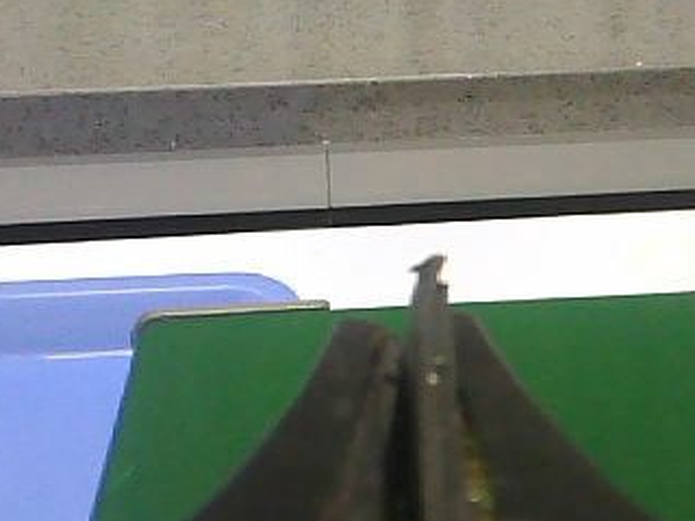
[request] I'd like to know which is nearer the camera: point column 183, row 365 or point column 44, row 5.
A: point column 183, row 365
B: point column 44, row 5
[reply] A
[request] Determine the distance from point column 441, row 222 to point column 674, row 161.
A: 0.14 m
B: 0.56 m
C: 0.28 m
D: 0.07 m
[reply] A
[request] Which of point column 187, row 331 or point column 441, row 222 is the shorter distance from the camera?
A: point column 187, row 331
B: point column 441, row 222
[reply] A
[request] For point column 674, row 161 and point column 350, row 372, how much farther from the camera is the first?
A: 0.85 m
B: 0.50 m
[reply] B
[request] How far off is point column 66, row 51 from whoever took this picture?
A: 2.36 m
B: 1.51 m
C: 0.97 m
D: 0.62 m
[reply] D
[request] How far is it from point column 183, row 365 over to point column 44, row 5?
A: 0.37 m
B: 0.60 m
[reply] A
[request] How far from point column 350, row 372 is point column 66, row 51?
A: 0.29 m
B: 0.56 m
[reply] B
